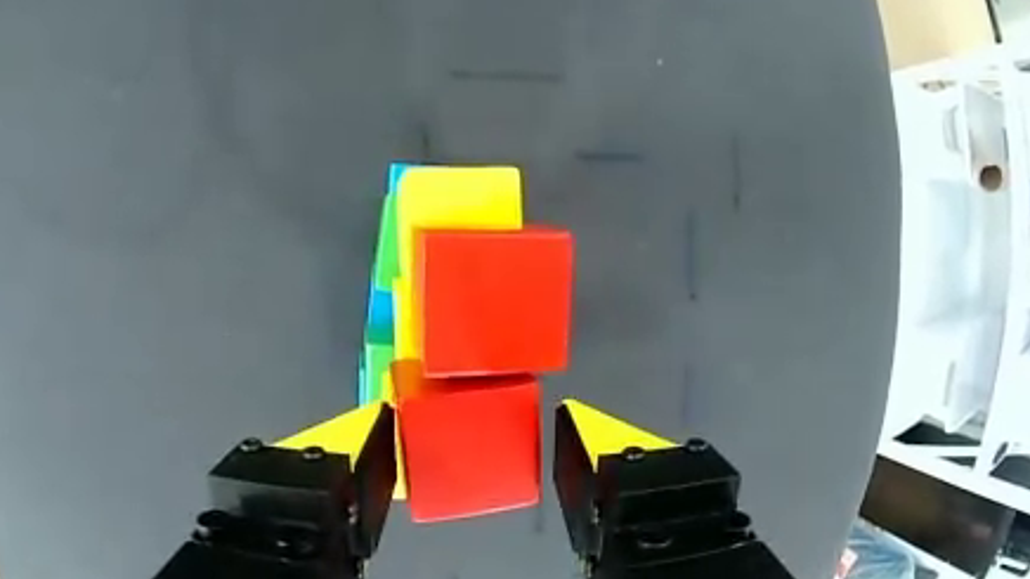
Sorting by position in the frame with the lowest in the image listed first, which of the red cube located at (x=490, y=289) or the top yellow cube located at (x=438, y=194) comes first? -> The red cube.
Zoomed in at the bottom of this image and scrolling up, which of the red cube located at (x=490, y=289) or the top yellow cube located at (x=438, y=194) comes into view first? -> The red cube.
